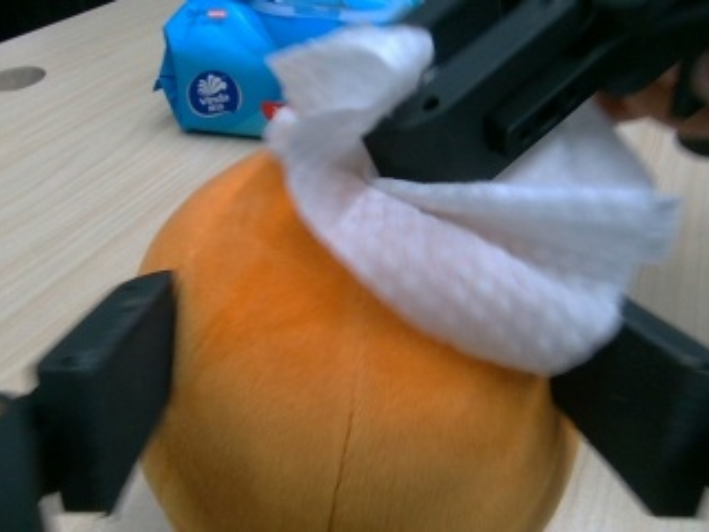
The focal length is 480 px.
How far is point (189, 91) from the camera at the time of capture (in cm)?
29.5

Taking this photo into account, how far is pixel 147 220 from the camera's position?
0.837ft

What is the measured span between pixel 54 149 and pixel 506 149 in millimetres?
317

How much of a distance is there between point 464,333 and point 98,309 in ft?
0.197

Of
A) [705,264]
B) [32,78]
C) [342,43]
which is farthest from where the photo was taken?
[32,78]

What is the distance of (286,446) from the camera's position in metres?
0.075

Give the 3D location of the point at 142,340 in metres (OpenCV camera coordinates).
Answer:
(-0.033, 0.011, 0.071)

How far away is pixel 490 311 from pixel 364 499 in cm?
3.6

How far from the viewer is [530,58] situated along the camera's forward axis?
8.3cm

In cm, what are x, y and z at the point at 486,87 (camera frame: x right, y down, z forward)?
(2.2, -3.0, 8.2)

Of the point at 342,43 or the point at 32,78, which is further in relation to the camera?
the point at 32,78

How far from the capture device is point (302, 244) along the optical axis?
85mm

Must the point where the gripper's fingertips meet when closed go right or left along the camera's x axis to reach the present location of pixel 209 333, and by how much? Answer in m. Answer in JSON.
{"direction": "left", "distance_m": 0.025}

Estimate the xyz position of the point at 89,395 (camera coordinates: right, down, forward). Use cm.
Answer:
(-3.3, 1.6, 5.8)

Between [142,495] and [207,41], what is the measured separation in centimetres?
24.6

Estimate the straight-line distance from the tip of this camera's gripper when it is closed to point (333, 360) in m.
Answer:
0.037

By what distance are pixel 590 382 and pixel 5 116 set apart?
1.340 ft

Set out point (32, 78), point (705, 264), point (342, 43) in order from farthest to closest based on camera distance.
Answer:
1. point (32, 78)
2. point (705, 264)
3. point (342, 43)

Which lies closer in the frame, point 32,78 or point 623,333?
point 623,333

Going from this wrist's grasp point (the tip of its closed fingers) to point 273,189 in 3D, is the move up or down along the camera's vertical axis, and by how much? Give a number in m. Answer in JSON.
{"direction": "up", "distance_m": 0.022}

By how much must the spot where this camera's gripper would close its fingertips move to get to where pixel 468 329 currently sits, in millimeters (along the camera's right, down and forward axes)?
(19, 3, -31)

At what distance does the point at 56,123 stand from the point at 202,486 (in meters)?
0.341

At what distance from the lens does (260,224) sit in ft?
0.288

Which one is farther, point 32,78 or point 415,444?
point 32,78

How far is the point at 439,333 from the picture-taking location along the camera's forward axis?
78 mm

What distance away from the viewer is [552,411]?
88 millimetres

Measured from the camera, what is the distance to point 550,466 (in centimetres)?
8.8
